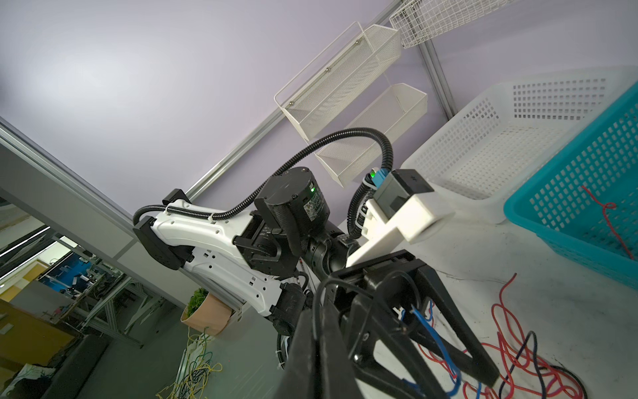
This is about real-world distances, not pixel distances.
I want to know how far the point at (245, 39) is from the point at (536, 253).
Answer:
Measured point to point, the point at (245, 39) and the point at (536, 253) are 0.771 metres apart.
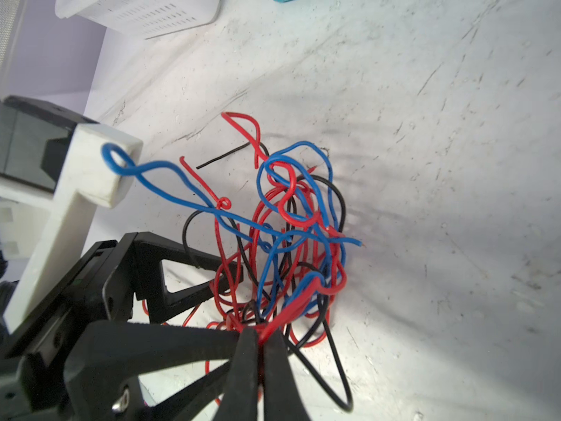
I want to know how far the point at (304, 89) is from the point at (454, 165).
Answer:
Measured point to point, the point at (304, 89) and the point at (454, 165) are 0.123 metres apart.
